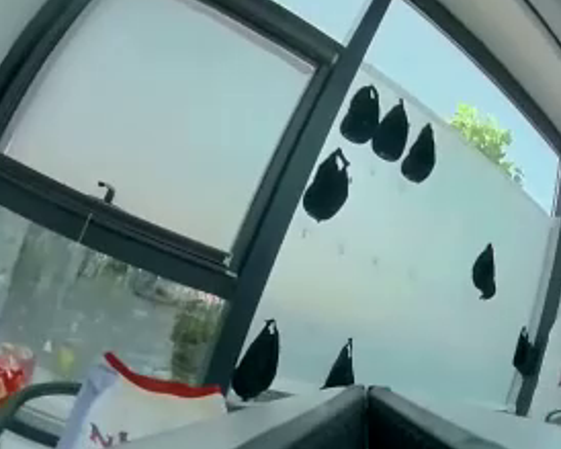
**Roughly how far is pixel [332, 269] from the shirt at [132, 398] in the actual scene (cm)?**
about 74 cm

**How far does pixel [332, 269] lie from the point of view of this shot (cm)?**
about 106 cm

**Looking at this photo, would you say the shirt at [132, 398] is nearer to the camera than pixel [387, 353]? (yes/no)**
yes

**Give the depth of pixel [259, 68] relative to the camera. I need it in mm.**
about 997 mm

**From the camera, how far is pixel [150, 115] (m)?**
about 0.91 m

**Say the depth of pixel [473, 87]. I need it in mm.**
about 1322 mm

